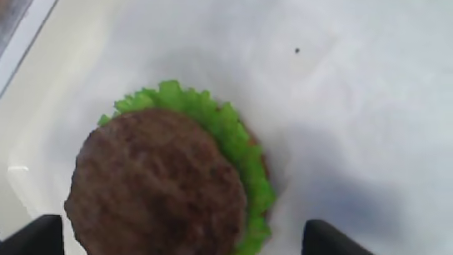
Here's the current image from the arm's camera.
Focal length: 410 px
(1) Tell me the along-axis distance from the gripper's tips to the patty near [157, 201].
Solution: 5.1 cm
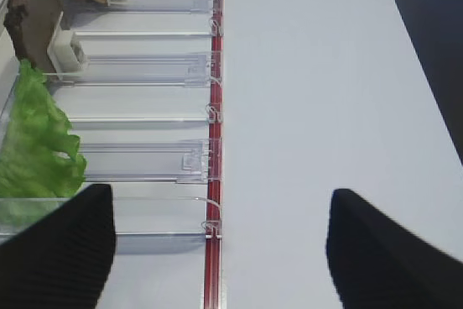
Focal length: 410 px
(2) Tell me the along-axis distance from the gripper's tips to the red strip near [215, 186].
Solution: 17.7 cm
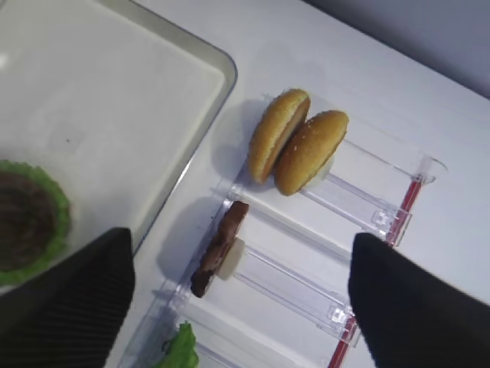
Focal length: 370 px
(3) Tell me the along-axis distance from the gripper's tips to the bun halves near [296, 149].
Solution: 20.0 cm
